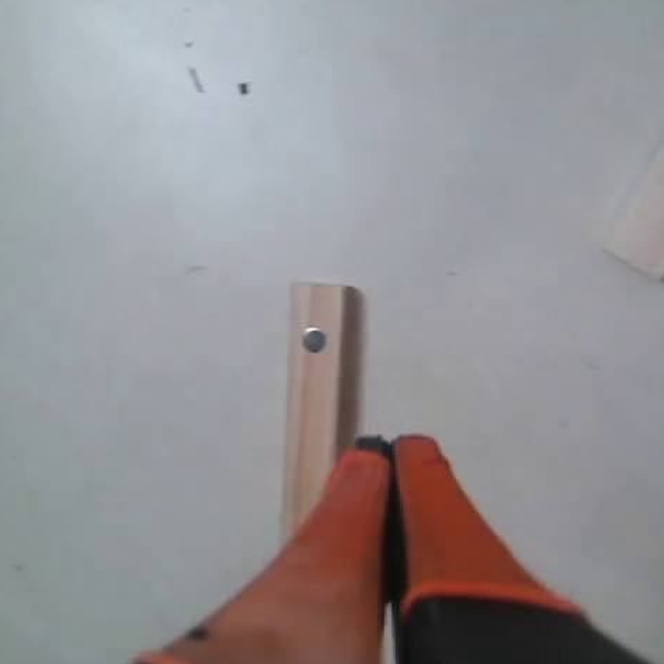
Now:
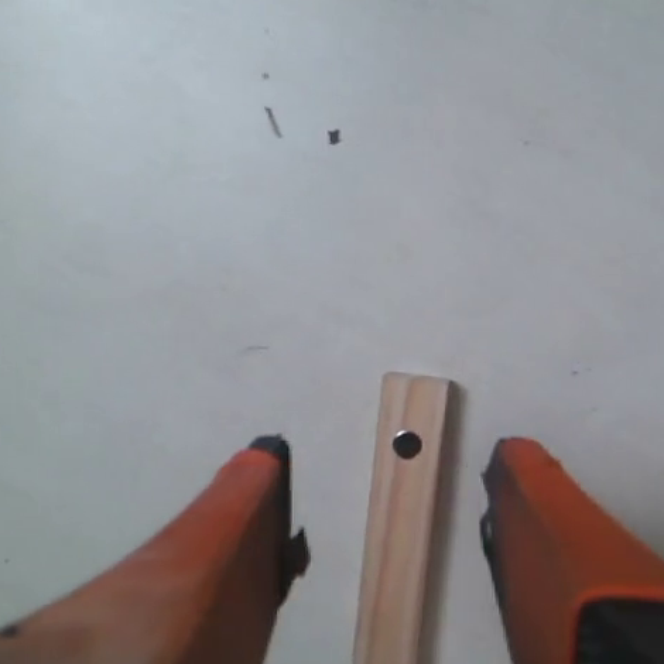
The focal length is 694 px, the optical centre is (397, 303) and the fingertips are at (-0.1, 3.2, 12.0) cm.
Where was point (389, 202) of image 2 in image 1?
[291, 139]
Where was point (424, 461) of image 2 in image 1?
[328, 354]
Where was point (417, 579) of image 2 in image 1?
[326, 455]
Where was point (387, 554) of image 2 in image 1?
[303, 437]
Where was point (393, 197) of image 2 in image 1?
[294, 134]
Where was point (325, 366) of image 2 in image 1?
[247, 280]
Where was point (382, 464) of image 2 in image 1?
[295, 359]
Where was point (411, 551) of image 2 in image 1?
[321, 431]
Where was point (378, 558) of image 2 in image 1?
[295, 440]
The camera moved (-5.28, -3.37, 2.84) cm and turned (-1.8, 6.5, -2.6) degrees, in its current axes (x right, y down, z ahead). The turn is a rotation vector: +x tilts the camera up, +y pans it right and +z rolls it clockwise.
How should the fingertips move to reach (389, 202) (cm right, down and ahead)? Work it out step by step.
In image 1: (291, 139)
Lens distortion: small
Corrected for the turn = (291, 139) rotated by (1.8, -6.5, 2.6) degrees = (216, 105)
Disparity in x = 216 - 389 = -173 px
Pixels from centre = 216 - 397 = -181 px
Depth = (focal length × move right - pixels from centre × move ahead) / disparity = (694 × (-5.28) - (-181) × 2.84) / (-173) = (-3664.32 - (-514.04)) / (-173) = -3150.28 / (-173) = 18.2 cm
Right of the camera = (x - centre x) × depth / focal length = (389 - 397) × 18.2 / 694 = -0.2 cm
Down from the camera = (y - centre y) × depth / focal length = (202 - 303) × 18.2 / 694 = -2.6 cm
Offset = (right, down, depth) - fingertips = (-0.2, -2.6, 18.2) - (-0.1, 3.2, 12.0) = (-0.1, -5.8, 6.2) cm
Between the fingers? no
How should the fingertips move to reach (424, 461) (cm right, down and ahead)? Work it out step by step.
In image 1: (328, 354)
Lens distortion: small
Corrected for the turn = (328, 354) rotated by (1.8, -6.5, 2.6) degrees = (246, 328)
Disparity in x = 246 - 424 = -178 px
Pixels from centre = 246 - 397 = -151 px
Depth = (focal length × move right - pixels from centre × move ahead) / disparity = (694 × (-5.28) - (-151) × 2.84) / (-178) = (-3664.32 - (-428.84)) / (-178) = -3235.48 / (-178) = 18.2 cm
Right of the camera = (x - centre x) × depth / focal length = (424 - 397) × 18.2 / 694 = 0.7 cm
Down from the camera = (y - centre y) × depth / focal length = (461 - 303) × 18.2 / 694 = 4.1 cm
Offset = (right, down, depth) - fingertips = (0.7, 4.1, 18.2) - (-0.1, 3.2, 12.0) = (0.8, 0.9, 6.2) cm
Between the fingers? no
